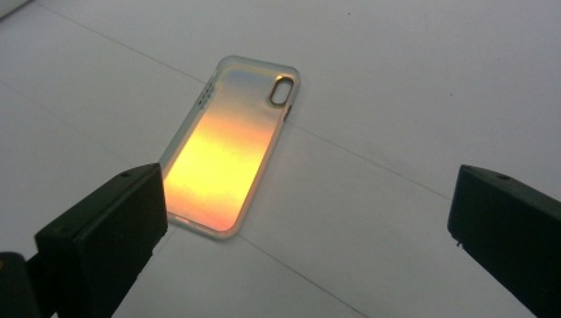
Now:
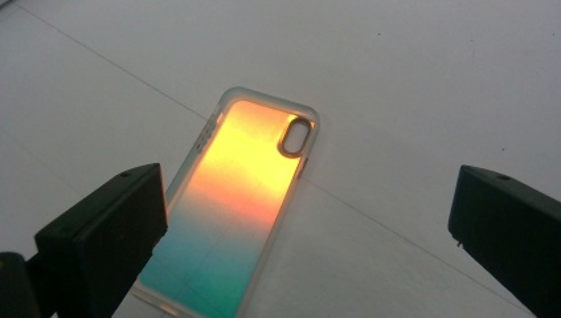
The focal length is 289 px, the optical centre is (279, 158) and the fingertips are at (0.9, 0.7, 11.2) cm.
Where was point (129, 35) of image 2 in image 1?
[136, 22]
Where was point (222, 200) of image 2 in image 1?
[221, 143]
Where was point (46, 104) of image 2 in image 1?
[67, 79]
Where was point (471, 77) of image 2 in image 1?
[425, 42]
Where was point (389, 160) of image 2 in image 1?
[359, 106]
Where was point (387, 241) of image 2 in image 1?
[358, 165]
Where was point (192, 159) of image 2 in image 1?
[195, 114]
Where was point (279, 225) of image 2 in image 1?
[269, 157]
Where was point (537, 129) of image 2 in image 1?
[479, 78]
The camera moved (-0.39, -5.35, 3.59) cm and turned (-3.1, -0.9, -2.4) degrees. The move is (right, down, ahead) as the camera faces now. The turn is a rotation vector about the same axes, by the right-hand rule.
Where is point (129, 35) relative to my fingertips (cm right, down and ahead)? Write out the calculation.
In image 1: (136, 22)
Lens distortion: small
With the camera's turn undone = (136, 22) rotated by (3.1, 0.9, 2.4) degrees = (144, -2)
Parallax in y = -2 − 35 = -37 px
Pixels from centre = -2 − 158 = -160 px
Depth = (focal length × move down − pixels from centre × move ahead) / parallax = (289 × (-5.35) − (-160) × 3.59) / (-37) = (-1546.15 − (-574.4)) / (-37) = -971.75 / (-37) = 26.3 cm
Right of the camera ≈ -13.8 cm
Down from the camera ≈ -11.4 cm
From the fingertips = (right, down, depth) − fingertips = (-13.8, -11.4, 26.3) − (0.9, 0.7, 11.2) = (-14.7, -12.1, 15.1) cm
Would the fingertips close on that exact spot? no
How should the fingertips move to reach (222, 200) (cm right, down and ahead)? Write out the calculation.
In image 1: (221, 143)
Lens distortion: small
With the camera's turn undone = (221, 143) rotated by (3.1, 0.9, 2.4) degrees = (226, 125)
Parallax in y = 125 − 200 = -75 px
Pixels from centre = 125 − 158 = -33 px
Depth = (focal length × move down − pixels from centre × move ahead) / parallax = (289 × (-5.35) − (-33) × 3.59) / (-75) = (-1546.15 − (-118.47)) / (-75) = -1427.68 / (-75) = 19.0 cm
Right of the camera = (x − centre x) × depth / focal length = (222 − 279) × 19.0 / 289 = -3.7 cm
Down from the camera = (y − centre y) × depth / focal length = (200 − 158) × 19.0 / 289 = 2.8 cm
From the fingertips = (right, down, depth) − fingertips = (-3.7, 2.8, 19.0) − (0.9, 0.7, 11.2) = (-4.6, 2.1, 7.8) cm
Would the fingertips close on that exact spot? no
